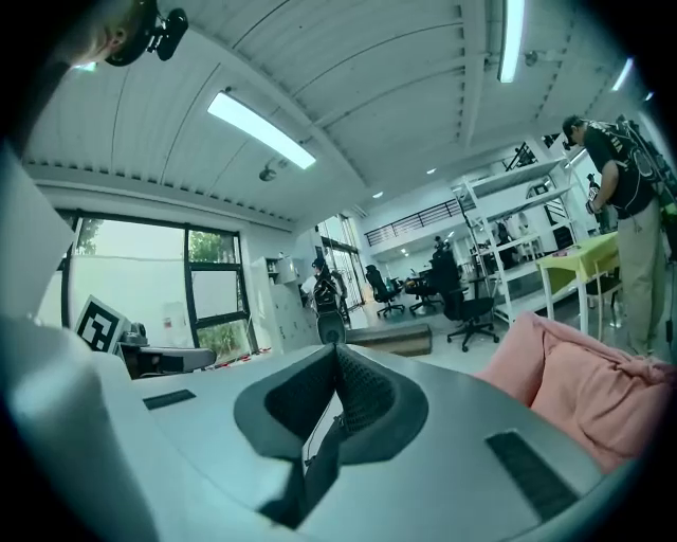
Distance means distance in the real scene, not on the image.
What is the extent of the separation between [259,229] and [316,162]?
1703 mm

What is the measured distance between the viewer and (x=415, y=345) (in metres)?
1.913

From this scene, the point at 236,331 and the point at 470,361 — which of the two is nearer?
the point at 470,361

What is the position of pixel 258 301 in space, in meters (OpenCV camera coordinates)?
(-1.235, 0.519, 2.354)

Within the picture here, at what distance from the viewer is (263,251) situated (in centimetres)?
287.2

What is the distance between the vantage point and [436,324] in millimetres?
2240

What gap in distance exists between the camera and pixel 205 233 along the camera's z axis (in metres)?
2.246

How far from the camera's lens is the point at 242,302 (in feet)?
8.154

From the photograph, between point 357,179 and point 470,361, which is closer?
point 470,361

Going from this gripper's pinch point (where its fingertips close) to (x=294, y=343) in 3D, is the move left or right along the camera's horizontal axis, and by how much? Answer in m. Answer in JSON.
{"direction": "left", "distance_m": 0.635}

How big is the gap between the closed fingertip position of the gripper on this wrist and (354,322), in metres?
3.863

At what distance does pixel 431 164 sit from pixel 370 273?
2449 mm

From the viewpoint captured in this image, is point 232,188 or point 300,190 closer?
point 232,188

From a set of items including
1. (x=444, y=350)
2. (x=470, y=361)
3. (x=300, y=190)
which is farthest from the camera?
(x=300, y=190)

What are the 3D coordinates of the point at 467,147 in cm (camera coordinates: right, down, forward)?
(216.9, -201.3, 183.1)

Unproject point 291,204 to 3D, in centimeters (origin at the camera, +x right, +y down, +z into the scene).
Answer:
(-88.6, -124.3, 293.9)

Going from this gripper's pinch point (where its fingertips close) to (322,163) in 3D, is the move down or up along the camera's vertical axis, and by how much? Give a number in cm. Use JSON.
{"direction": "up", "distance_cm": 159.9}

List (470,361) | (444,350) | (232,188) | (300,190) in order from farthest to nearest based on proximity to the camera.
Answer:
1. (300,190)
2. (232,188)
3. (444,350)
4. (470,361)

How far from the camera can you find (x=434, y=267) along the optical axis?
1.990m

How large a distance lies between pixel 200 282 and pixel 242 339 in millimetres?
1170

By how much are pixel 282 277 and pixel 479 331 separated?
2855 mm

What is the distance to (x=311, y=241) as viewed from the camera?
13.934 feet

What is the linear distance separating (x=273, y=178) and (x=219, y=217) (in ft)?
4.368

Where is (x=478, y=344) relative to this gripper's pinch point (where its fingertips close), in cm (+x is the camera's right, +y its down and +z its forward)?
(166.2, 83.7, 128.8)

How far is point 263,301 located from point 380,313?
2.718 metres

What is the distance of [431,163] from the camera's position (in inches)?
88.00

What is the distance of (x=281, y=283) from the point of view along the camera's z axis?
8.140ft
